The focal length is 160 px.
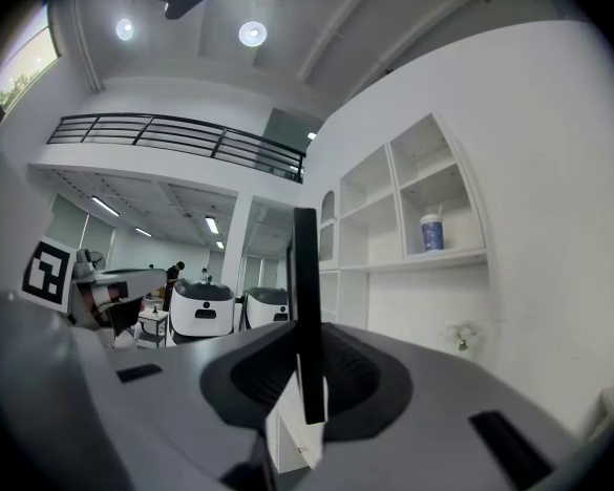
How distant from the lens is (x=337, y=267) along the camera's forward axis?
89.4 cm

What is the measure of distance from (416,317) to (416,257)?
364mm

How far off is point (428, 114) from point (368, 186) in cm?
62.7

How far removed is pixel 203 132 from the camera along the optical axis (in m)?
2.23

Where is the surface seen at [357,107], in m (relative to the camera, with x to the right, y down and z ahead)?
(0.576, -1.610, 1.437)

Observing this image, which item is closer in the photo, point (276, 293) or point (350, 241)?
point (350, 241)

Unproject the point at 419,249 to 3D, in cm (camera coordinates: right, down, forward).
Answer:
(47.6, 1.7, 58.6)

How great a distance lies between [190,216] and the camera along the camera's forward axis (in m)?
3.46

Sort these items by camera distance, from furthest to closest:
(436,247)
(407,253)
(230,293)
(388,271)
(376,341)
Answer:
(230,293) > (388,271) > (407,253) > (436,247) > (376,341)

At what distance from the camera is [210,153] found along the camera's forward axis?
2.27m

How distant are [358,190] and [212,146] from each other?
8.960 ft

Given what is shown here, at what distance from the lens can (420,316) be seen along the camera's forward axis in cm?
62.5

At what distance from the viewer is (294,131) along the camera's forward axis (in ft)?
12.17

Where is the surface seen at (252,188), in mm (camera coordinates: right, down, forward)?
(-833, -868, 2264)

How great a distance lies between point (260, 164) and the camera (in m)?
2.62

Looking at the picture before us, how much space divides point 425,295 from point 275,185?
2.43 meters

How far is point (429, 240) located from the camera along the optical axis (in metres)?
0.48

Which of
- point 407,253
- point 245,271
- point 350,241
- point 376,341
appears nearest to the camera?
point 376,341

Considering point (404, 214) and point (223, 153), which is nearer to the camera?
point (404, 214)

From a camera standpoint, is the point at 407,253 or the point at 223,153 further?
the point at 223,153

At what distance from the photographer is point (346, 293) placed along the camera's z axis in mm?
886

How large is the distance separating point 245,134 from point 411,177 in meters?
3.10

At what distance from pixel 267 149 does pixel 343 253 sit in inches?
108.32
